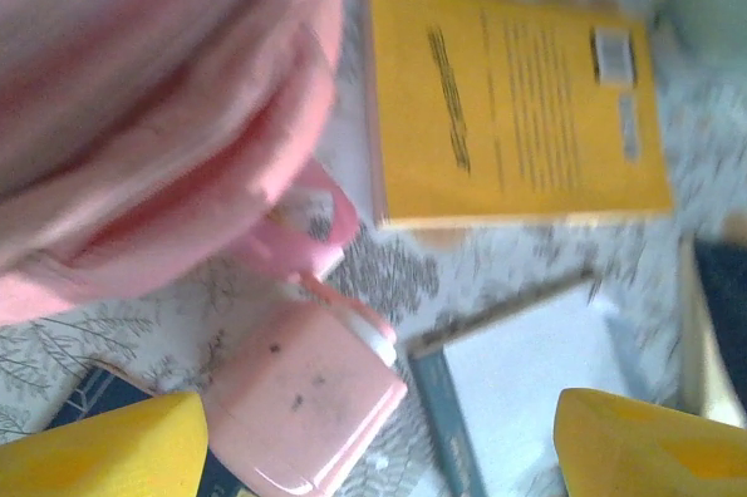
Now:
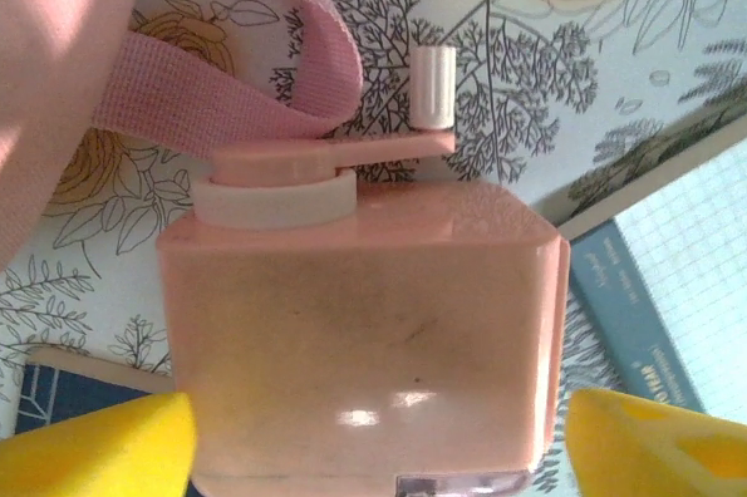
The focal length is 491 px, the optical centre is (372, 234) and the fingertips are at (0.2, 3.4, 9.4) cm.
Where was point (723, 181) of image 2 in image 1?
[491, 341]
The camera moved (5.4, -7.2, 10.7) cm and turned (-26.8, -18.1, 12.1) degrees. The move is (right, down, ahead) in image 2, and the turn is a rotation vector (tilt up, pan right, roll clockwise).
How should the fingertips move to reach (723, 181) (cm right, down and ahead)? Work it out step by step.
Match in image 1: (491, 341)
Lens distortion: small
Without the rotation = (491, 341) rotated by (26.8, 18.1, -12.1) degrees = (680, 53)
Parallax in y = 53 - 181 = -128 px
Pixels from centre = 53 - 234 = -181 px
Depth = (focal length * move down - pixels from centre * move ahead) / parallax = (491 * (-7.2) - (-181) * 10.7) / (-128) = (-3535.2 - (-1936.7)) / (-128) = -1598.5 / (-128) = 12.5 cm
Right of the camera ≈ 9.1 cm
Down from the camera ≈ -1.4 cm
Offset = (right, down, depth) - fingertips = (9.1, -1.4, 12.5) - (0.2, 3.4, 9.4) = (8.9, -4.8, 3.1) cm
Between the fingers? no
